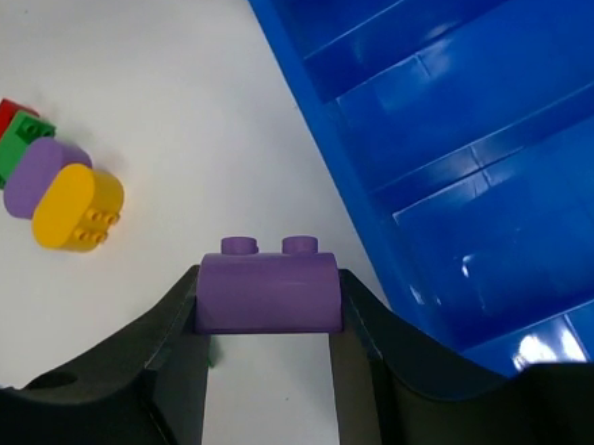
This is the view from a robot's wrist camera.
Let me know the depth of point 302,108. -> 24.9 centimetres
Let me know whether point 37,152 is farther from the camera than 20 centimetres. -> yes
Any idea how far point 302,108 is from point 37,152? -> 22.7 centimetres
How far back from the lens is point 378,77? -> 32.3 centimetres
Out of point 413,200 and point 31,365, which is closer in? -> point 413,200
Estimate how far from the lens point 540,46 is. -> 29.3 centimetres
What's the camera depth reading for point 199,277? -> 12.0 centimetres
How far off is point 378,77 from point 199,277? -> 23.7 centimetres
